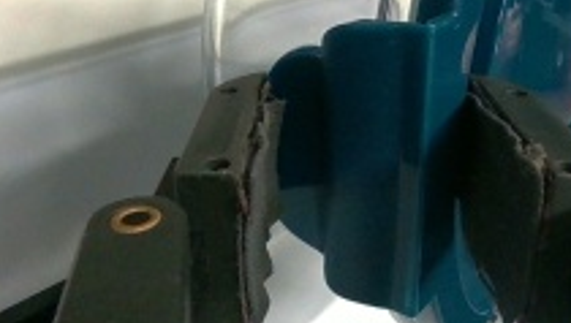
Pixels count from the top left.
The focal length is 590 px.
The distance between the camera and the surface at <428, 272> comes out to eleven centimetres.
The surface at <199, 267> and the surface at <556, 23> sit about fourteen centimetres from each other.
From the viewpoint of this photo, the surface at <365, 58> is nine centimetres away.
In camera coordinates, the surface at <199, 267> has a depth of eight centimetres.
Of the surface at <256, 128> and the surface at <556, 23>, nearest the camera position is the surface at <256, 128>.
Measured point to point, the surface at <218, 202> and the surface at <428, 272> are five centimetres apart.
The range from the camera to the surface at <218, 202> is eight centimetres.
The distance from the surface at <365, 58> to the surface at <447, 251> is four centimetres.
